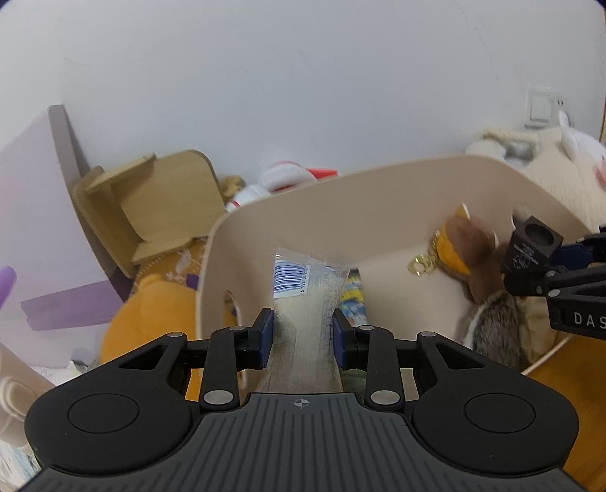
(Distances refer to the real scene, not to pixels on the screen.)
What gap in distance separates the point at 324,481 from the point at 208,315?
148 mm

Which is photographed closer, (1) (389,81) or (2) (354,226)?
(2) (354,226)

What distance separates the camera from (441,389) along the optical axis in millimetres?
60

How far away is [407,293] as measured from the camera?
287 mm

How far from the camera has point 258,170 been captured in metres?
0.40

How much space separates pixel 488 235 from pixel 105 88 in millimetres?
516

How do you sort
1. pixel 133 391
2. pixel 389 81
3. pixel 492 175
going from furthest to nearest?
pixel 389 81 → pixel 492 175 → pixel 133 391

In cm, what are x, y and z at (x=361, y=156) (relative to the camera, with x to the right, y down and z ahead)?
(8.5, -13.8, 39.7)

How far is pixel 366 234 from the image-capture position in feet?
0.95

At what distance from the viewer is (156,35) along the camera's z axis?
25.6cm

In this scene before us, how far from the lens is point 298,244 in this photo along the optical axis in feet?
0.92

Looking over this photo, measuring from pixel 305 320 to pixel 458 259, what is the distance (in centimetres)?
19.0

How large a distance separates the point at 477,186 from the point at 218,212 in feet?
1.08

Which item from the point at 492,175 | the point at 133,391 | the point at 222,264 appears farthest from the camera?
the point at 492,175

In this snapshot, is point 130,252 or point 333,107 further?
point 130,252

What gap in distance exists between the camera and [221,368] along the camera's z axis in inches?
2.92

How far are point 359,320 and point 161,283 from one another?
16.5 centimetres

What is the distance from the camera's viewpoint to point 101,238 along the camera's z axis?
0.35m

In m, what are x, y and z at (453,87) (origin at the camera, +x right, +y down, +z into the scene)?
(0.227, -0.246, 0.333)

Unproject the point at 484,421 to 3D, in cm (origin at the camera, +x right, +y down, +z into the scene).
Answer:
(4.1, 3.9, 4.6)

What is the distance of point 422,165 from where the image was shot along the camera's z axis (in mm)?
257

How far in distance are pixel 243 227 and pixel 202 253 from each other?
7.22 inches
